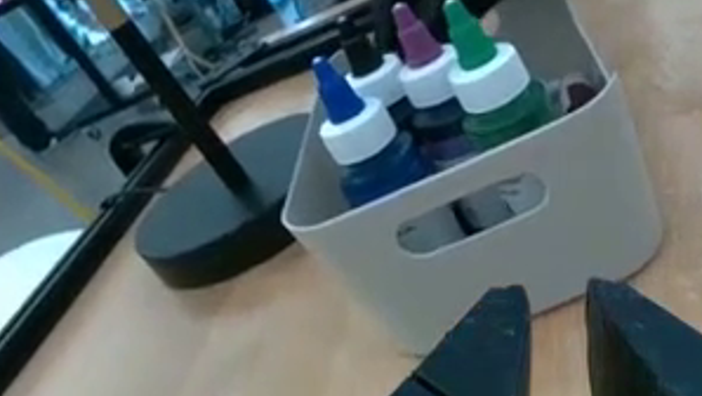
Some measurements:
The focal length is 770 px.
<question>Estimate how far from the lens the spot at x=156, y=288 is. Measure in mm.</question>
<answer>About 513 mm.</answer>
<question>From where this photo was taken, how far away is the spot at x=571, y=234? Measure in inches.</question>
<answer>10.9 in.</answer>
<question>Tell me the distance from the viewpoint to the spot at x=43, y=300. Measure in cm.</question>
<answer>The spot at x=43, y=300 sits about 55.7 cm away.</answer>
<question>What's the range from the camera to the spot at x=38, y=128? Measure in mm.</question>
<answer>4237 mm, roughly.</answer>
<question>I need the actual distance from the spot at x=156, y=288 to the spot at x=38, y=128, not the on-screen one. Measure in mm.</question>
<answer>The distance is about 4022 mm.</answer>
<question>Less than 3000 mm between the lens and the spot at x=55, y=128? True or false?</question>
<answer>False</answer>
